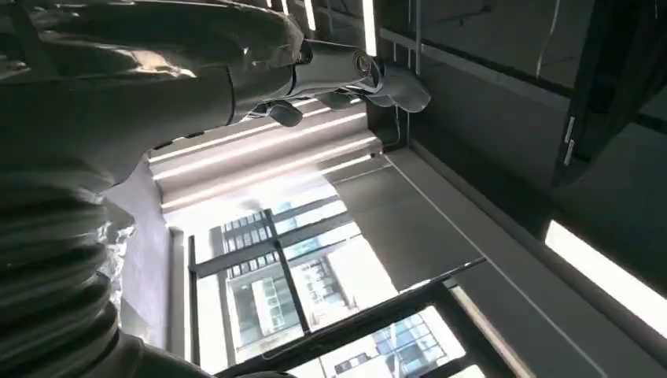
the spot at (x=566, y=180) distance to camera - 28.0 inches
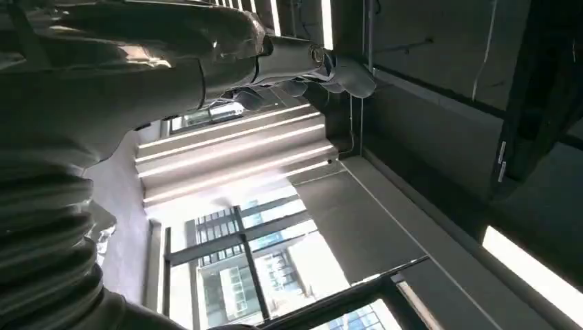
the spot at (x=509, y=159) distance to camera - 25.7 inches
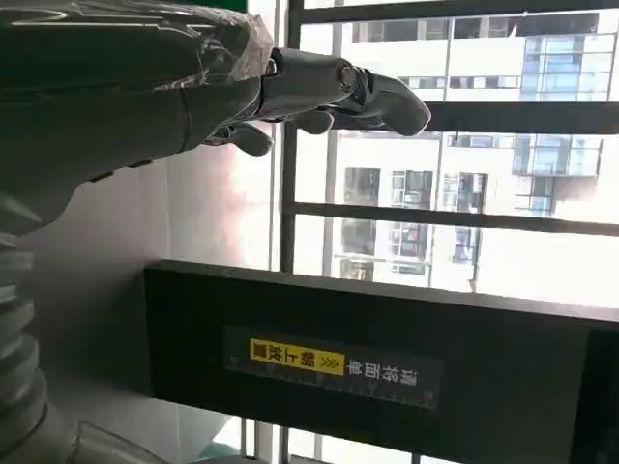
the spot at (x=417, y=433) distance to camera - 14.9 inches
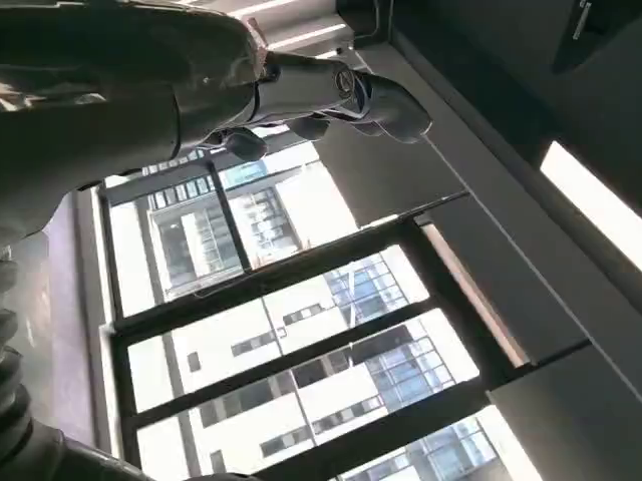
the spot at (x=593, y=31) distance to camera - 26.5 inches
